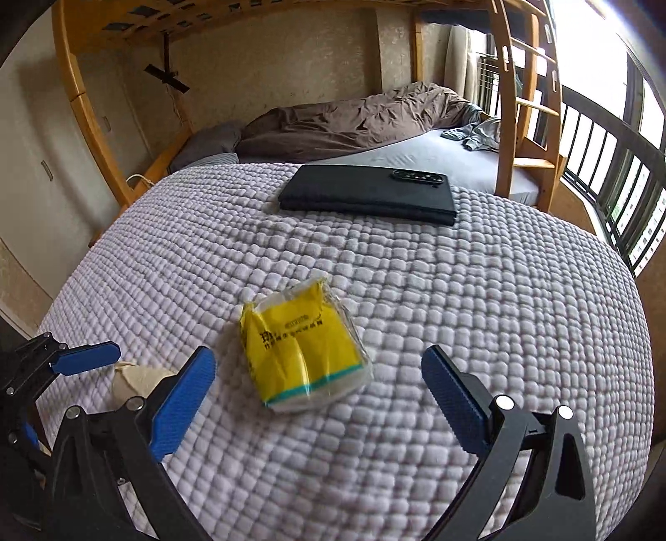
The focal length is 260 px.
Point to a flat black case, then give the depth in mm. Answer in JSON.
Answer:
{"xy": [368, 197], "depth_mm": 208}

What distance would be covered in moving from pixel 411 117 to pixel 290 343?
1.730 metres

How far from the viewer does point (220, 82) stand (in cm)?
148.9

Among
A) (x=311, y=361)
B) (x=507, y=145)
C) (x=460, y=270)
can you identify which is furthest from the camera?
(x=507, y=145)

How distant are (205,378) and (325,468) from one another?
0.073 metres

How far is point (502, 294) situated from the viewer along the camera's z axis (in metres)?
0.147

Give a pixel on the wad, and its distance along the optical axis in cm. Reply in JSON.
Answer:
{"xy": [133, 380], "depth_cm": 10.8}

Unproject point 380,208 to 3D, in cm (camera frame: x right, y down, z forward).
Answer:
(5.0, -6.0, 20.6)

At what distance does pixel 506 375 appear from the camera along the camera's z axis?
0.114 m

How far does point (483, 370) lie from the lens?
12.0 centimetres

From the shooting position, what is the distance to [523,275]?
0.505 ft

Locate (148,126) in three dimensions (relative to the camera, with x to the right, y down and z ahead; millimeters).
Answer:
(-1467, -1303, 1527)

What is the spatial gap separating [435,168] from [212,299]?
3.859 ft

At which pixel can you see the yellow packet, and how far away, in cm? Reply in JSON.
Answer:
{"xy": [301, 351], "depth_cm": 12.4}

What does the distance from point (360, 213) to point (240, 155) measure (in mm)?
1352

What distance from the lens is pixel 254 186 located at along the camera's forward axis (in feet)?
0.886

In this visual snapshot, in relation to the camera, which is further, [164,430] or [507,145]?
[507,145]

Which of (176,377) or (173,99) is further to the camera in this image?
(173,99)

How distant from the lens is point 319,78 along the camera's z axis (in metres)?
1.679

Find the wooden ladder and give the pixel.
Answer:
(524,108)

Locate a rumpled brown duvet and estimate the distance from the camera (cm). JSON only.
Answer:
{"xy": [354, 120], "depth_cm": 134.3}

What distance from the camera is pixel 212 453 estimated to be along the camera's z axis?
0.110m
